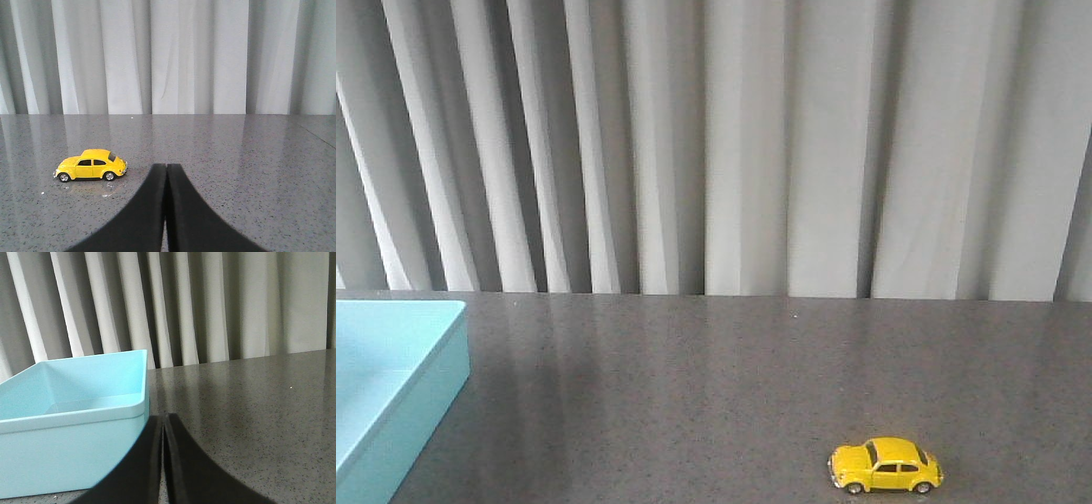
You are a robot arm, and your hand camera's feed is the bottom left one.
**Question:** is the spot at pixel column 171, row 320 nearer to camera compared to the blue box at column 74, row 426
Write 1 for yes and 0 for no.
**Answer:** 0

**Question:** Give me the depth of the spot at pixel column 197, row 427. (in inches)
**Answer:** 16.4 in from the camera.

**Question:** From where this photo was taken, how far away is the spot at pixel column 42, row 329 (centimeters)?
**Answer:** I'd estimate 74.0 cm.

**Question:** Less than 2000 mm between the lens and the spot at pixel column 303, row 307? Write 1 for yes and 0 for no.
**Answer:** 1

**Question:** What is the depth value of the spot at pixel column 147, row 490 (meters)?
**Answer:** 0.061 m.

